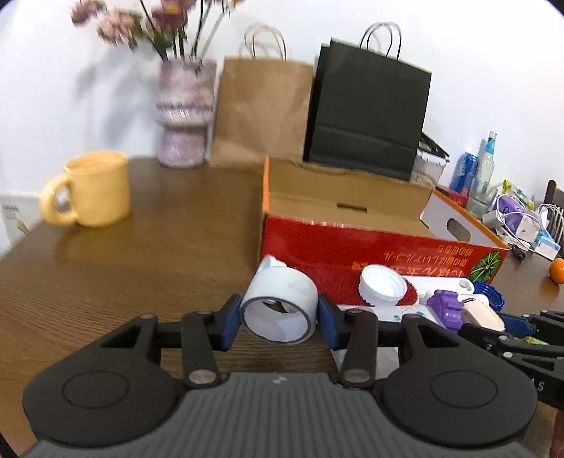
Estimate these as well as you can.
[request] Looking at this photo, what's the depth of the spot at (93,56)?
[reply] 45 cm.
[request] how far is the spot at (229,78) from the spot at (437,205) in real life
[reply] 51 cm.
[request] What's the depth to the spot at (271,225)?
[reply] 22 cm.
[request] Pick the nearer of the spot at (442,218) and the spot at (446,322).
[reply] The spot at (446,322).
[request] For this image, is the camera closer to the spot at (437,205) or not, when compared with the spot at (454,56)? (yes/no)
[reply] Yes.
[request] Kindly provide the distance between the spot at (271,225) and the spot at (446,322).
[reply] 17 cm.
